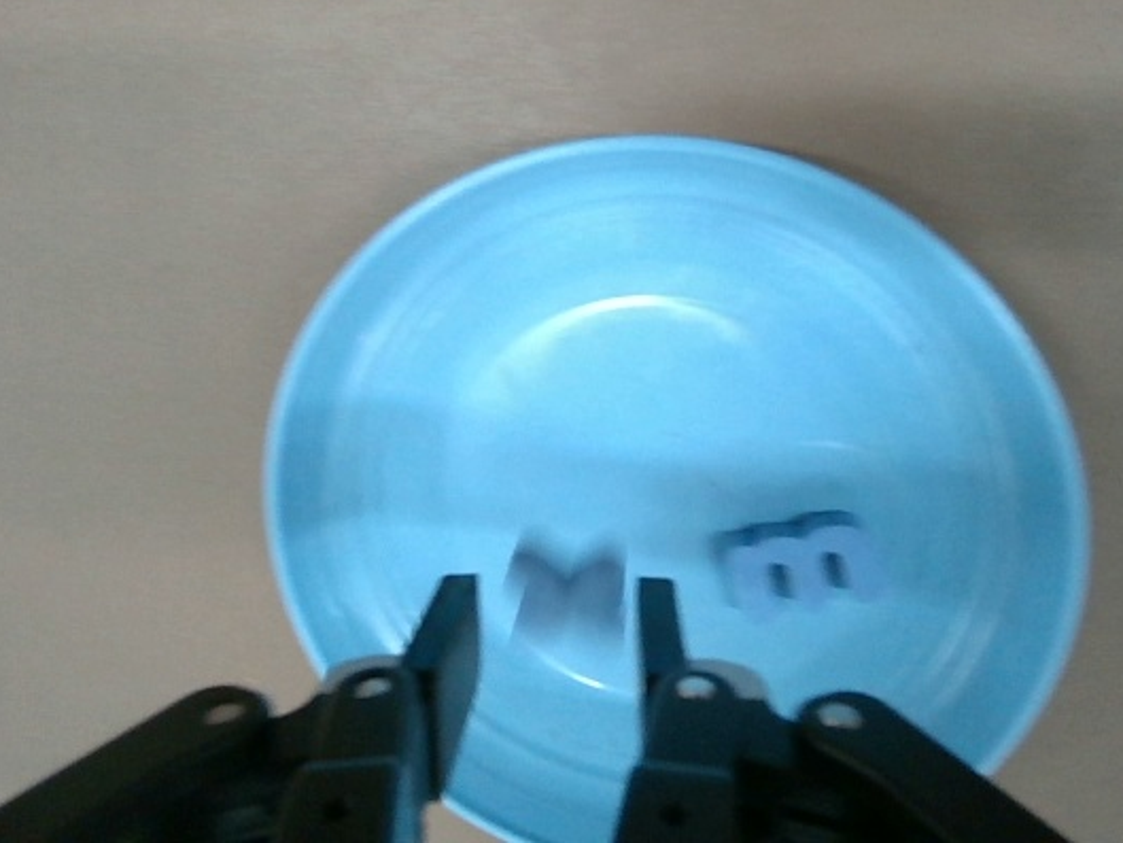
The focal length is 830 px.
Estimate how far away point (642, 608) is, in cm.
14.7
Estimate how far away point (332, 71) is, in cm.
21.0
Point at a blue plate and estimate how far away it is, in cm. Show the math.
Position in the image: (686, 359)
Opposite edges: (272, 549), (1061, 405)
Apparent span = √((1061 − 272)² + (549 − 405)²) = 802 px
Real span ≈ 19.6 cm
Depth = focal length × real span ÷ apparent span = 830 × 19.6 ÷ 802 = 20.3 cm
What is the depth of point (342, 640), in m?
0.227
